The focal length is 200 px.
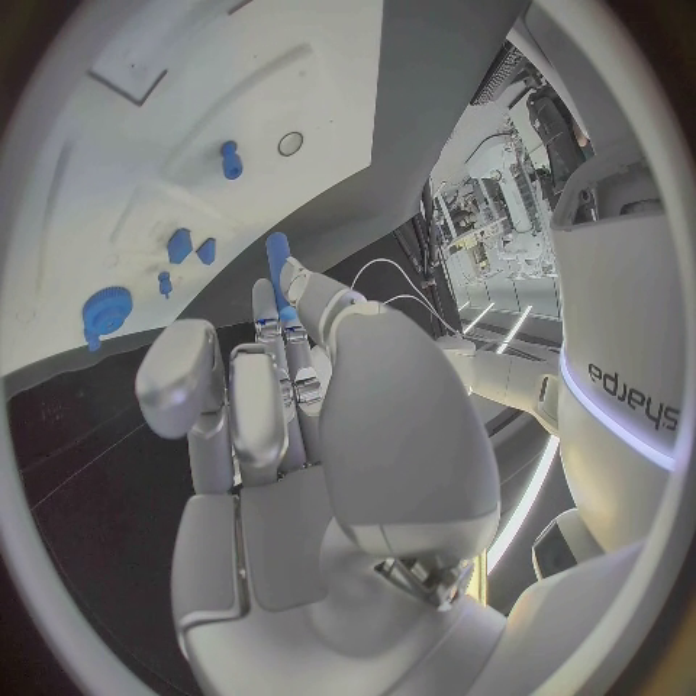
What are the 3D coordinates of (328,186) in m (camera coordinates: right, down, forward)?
(-0.016, -0.164, 0.218)

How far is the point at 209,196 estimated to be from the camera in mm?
122

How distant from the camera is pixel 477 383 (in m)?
0.38

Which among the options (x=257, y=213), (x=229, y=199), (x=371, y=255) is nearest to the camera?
(x=229, y=199)

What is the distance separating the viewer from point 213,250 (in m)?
0.17

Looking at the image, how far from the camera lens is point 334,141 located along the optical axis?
14.8 cm

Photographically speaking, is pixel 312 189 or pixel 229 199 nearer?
pixel 229 199

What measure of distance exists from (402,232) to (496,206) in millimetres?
3022

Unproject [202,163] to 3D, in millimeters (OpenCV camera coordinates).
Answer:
(-96, -102, 92)

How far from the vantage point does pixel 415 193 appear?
391mm

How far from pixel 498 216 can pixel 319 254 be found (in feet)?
10.97

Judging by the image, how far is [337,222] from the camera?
0.34m

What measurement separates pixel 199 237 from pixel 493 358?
529mm

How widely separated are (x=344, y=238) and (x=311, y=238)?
0.415ft

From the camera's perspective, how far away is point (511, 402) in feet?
1.02

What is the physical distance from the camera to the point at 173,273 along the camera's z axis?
6.73 inches

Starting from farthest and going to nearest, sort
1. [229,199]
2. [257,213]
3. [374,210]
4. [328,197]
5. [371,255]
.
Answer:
[371,255], [374,210], [328,197], [257,213], [229,199]

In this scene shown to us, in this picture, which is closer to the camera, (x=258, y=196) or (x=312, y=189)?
(x=258, y=196)

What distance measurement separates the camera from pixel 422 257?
2.154 feet

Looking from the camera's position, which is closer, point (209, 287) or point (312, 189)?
point (312, 189)

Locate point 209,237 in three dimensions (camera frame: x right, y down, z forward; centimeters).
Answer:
(-13.8, -9.2, 16.6)

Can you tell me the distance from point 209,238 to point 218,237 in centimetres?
1.3

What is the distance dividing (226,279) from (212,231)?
140 mm
